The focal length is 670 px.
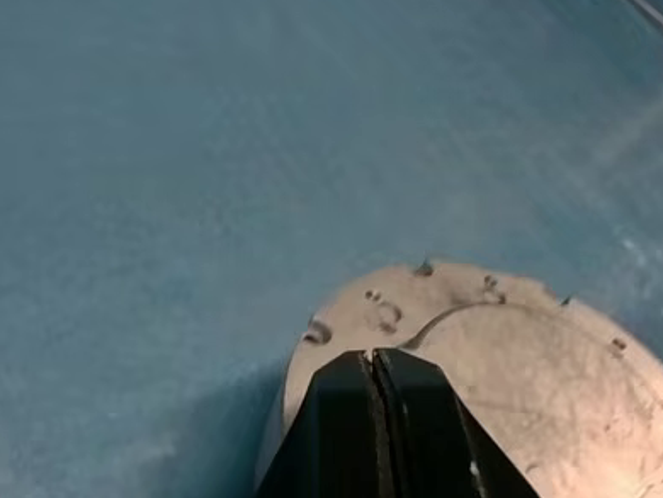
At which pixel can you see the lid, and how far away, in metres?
[529,398], 0.111 metres

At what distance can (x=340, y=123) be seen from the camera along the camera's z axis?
24.1 cm

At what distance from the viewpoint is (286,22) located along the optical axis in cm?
26.3

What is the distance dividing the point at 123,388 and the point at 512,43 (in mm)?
305

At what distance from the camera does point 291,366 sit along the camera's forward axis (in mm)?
111

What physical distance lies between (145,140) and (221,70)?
0.161 ft

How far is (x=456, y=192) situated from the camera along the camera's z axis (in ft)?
0.841

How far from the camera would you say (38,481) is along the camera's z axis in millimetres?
119

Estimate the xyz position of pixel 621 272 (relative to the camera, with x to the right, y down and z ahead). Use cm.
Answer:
(12.3, 1.1, 28.9)

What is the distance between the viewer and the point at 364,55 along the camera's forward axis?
279 millimetres

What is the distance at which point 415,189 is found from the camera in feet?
0.794

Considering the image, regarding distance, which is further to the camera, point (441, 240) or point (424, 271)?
point (441, 240)

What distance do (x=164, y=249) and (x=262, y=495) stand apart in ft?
0.334

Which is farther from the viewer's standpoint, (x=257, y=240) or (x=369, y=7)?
(x=369, y=7)

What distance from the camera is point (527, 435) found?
10.5 centimetres

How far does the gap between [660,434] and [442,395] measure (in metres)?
0.055

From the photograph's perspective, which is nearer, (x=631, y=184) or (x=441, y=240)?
(x=441, y=240)

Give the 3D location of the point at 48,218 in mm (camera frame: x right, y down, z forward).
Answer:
(-66, -7, 155)
